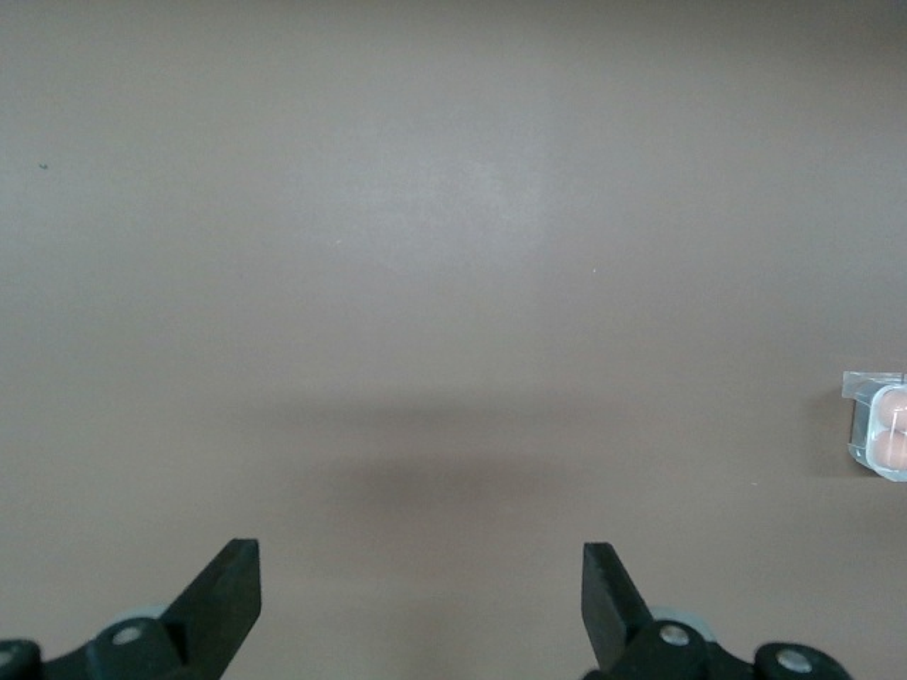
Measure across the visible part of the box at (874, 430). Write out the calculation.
Real span ≈ 10.9 cm
Opposite edges: (874, 373), (874, 471)
Span in pixels = 471 − 373 = 98 px
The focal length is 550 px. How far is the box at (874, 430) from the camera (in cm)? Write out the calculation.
Depth = focal length × real span / span in pixels = 550 × 10.9 / 98 = 61.2 cm
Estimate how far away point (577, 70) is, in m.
0.568
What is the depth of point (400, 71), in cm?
56.4
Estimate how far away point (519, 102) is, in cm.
57.0
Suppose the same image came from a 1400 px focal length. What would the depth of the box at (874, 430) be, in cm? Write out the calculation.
Depth = focal length × real span / span in pixels = 1400 × 10.9 / 98 = 155.7 cm
